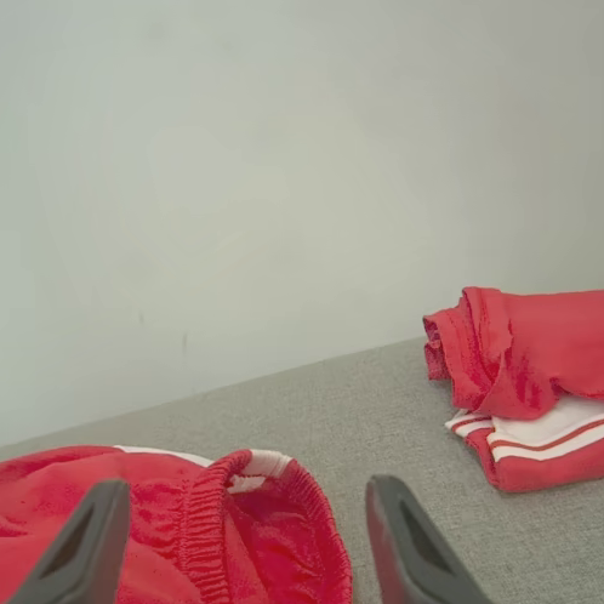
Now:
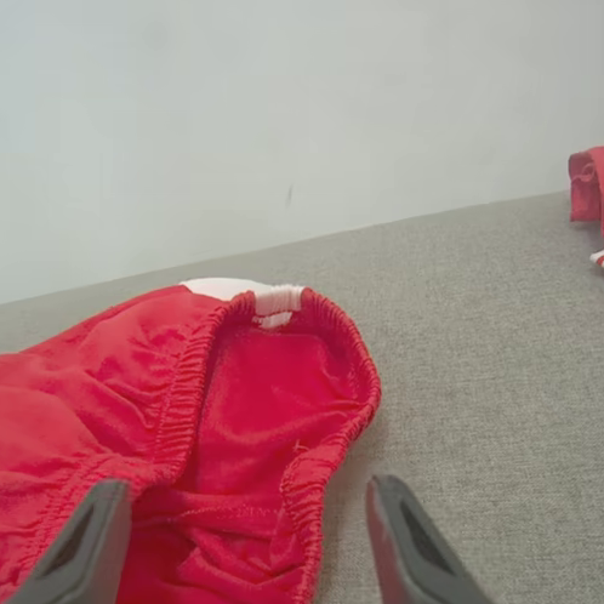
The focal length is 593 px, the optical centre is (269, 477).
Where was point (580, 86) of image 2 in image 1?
[431, 235]
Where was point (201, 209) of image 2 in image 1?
[97, 362]
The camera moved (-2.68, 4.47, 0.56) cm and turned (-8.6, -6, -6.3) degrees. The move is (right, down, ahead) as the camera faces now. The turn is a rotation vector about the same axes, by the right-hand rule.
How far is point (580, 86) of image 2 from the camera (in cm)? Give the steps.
Same point in image 1: (431, 235)
Lens distortion: too large to triangulate
Depth by eye ≈ 49.3 cm
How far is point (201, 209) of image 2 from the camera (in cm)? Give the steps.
Same point in image 1: (97, 362)
Lens distortion: small
Corrected for the turn = (97, 362) rotated by (8.6, 6, 6.3) degrees = (175, 255)
Shift in y = 255 - 209 = 46 px
Pixels from centre = 255 - 477 = -222 px
Depth = (focal length * move down - pixels from centre * move ahead) / shift = (593 * 4.47 - (-222) * 0.56) / 46 = (2650.71 - (-124.32)) / 46 = 2775.03 / 46 = 60.3 cm
